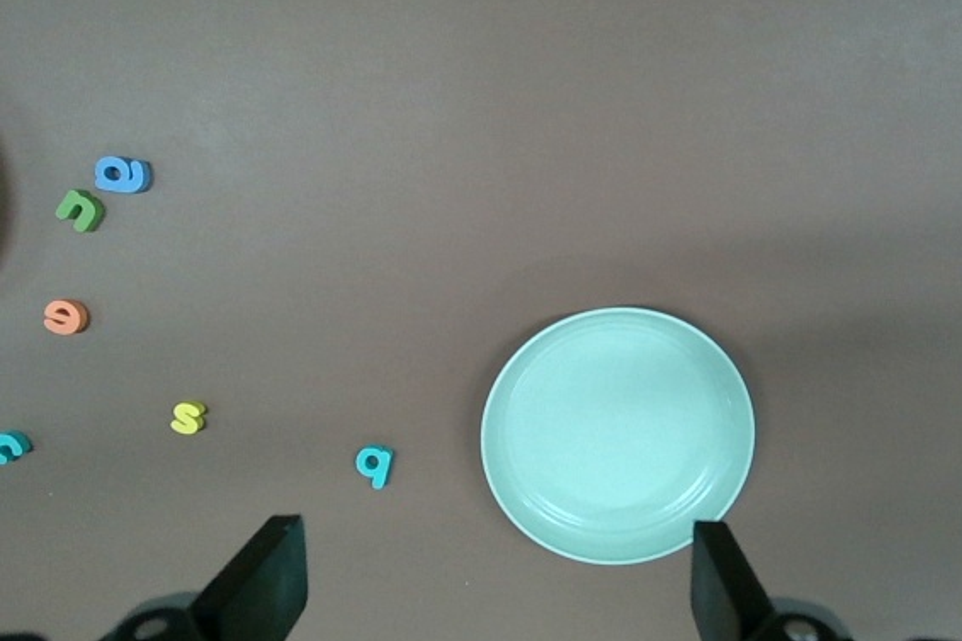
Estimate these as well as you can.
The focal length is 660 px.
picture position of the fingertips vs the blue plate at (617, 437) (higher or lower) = Lower.
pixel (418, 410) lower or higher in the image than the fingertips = Higher.
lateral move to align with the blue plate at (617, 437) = 6.6 centimetres to the right.
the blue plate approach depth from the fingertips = 32.4 centimetres.
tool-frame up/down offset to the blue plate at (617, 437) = 8.6 centimetres down.
